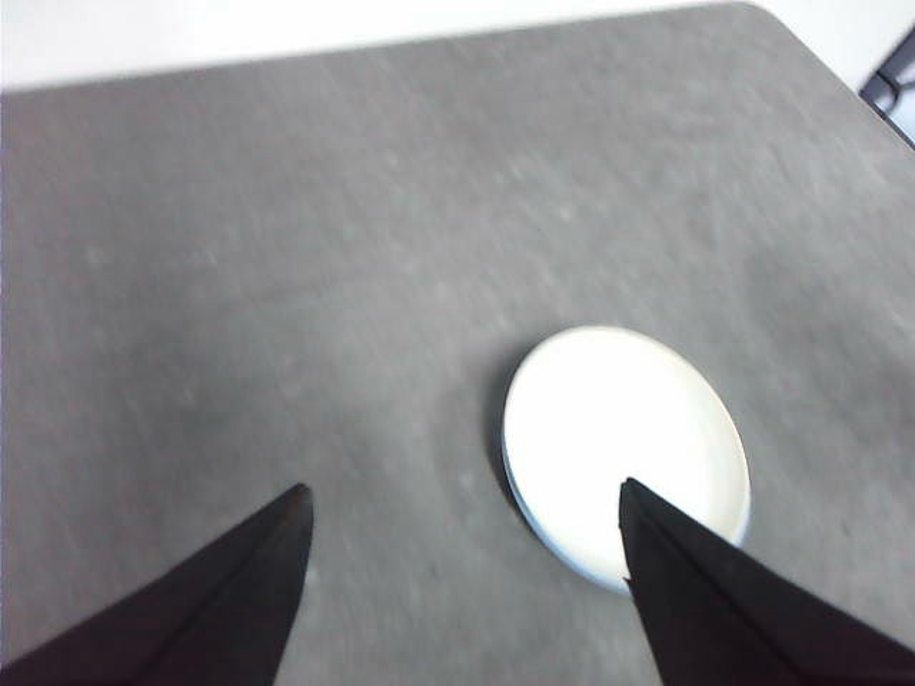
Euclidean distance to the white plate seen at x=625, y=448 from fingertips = 0.429 m.
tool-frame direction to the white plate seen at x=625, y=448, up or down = Down.
